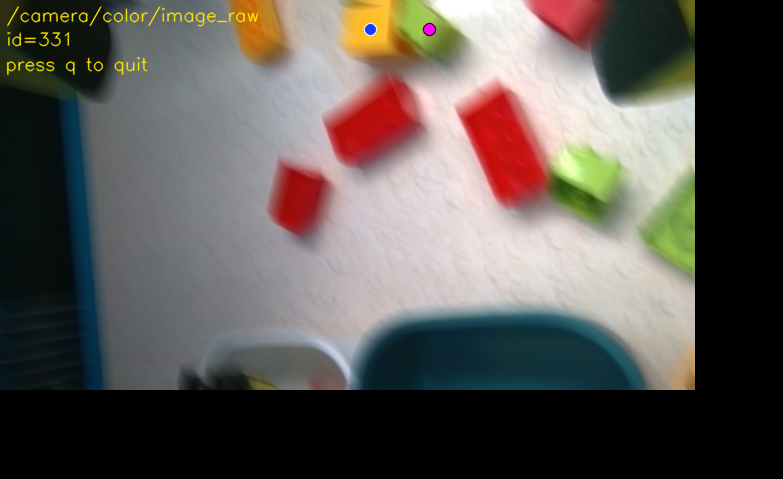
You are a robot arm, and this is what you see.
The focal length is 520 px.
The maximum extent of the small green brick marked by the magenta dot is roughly 4.3 centimetres.
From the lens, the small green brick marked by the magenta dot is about 31.0 centimetres away.
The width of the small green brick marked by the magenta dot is 2.4 centimetres.
